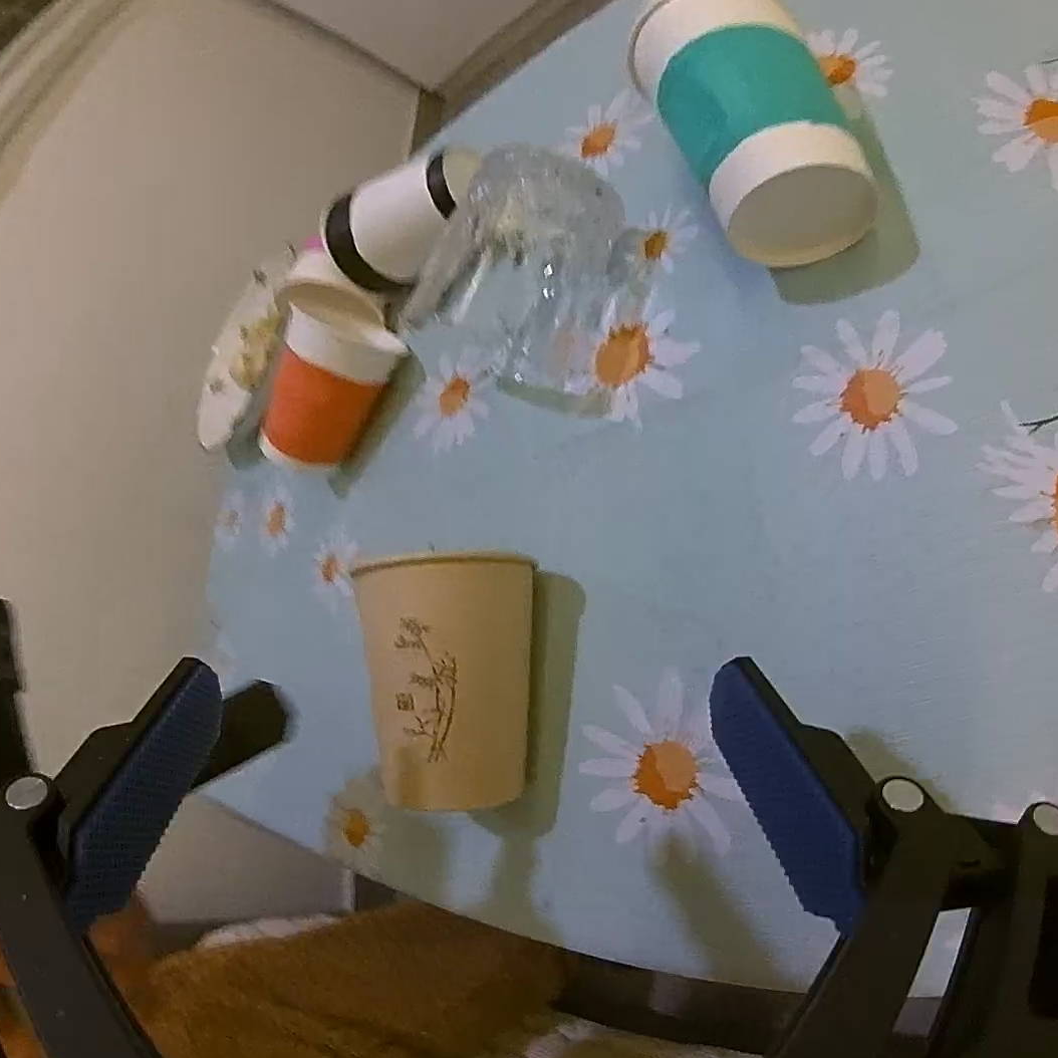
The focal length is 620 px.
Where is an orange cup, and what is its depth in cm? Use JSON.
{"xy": [335, 363], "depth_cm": 33.3}
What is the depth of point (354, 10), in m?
1.182
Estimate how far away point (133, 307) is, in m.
0.835
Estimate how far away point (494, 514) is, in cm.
27.6
